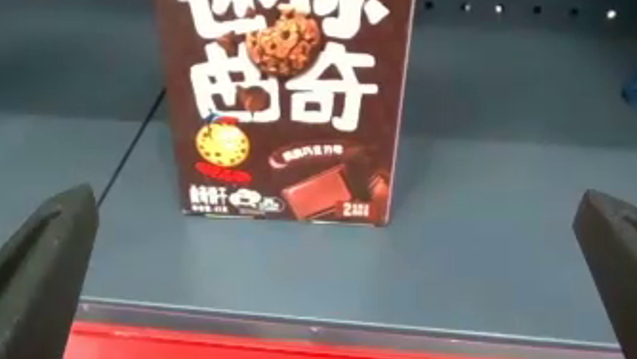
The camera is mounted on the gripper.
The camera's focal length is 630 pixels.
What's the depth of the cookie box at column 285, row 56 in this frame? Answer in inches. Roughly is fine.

It's roughly 9 in from the lens.

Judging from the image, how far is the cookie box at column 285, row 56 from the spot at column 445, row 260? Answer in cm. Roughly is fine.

Roughly 10 cm.

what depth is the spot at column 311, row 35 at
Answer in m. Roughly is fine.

Its depth is about 0.22 m.

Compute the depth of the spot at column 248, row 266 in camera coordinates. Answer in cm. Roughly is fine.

The depth is 25 cm.

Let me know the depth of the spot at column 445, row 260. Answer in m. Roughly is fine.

It's 0.26 m away.

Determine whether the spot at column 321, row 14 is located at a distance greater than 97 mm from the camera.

Yes.

